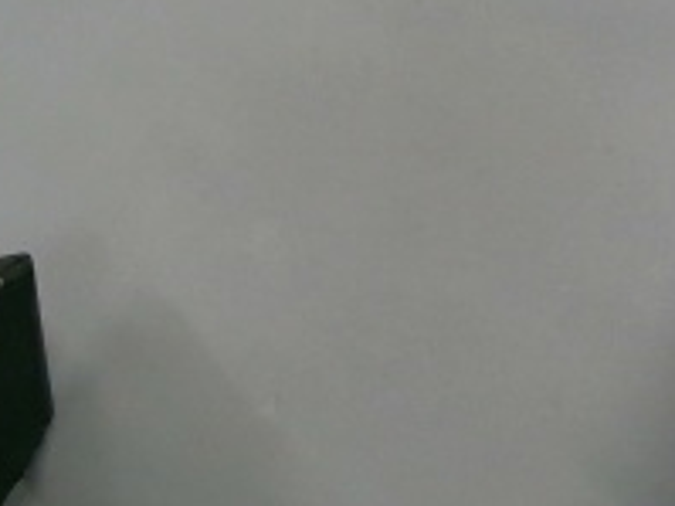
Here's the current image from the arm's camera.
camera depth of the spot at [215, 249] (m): 0.11
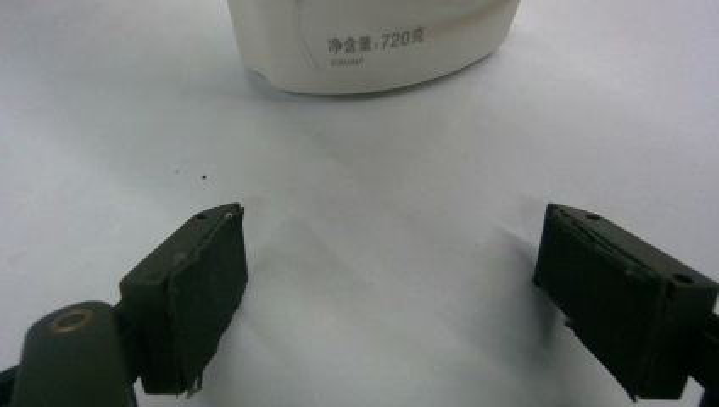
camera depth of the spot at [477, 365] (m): 0.09
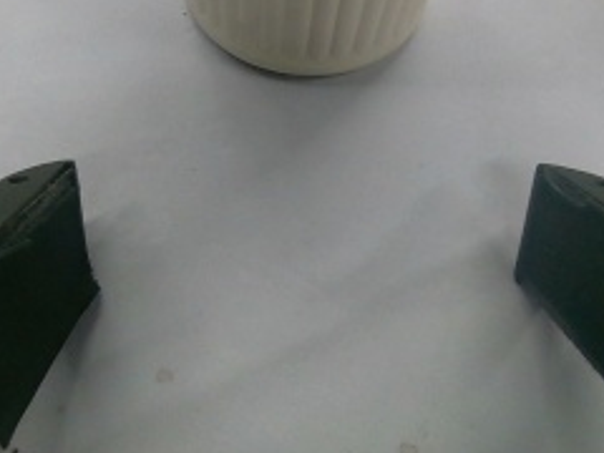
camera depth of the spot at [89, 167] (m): 0.11
